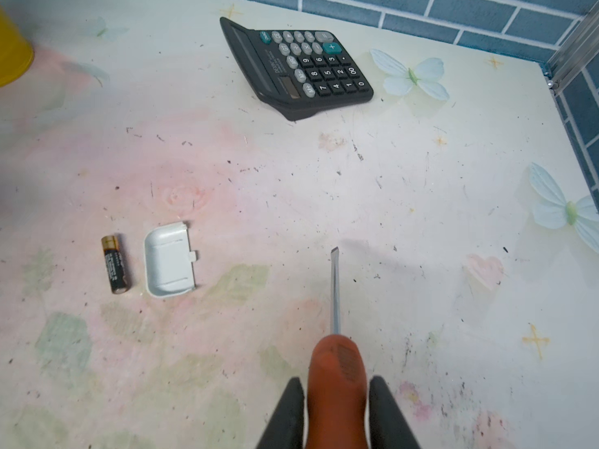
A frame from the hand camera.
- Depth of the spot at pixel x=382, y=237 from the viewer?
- around 25.1 centimetres
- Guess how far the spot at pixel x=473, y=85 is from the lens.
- around 35.9 centimetres
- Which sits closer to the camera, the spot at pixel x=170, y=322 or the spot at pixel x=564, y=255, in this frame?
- the spot at pixel x=170, y=322
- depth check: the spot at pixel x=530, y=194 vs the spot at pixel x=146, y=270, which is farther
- the spot at pixel x=530, y=194
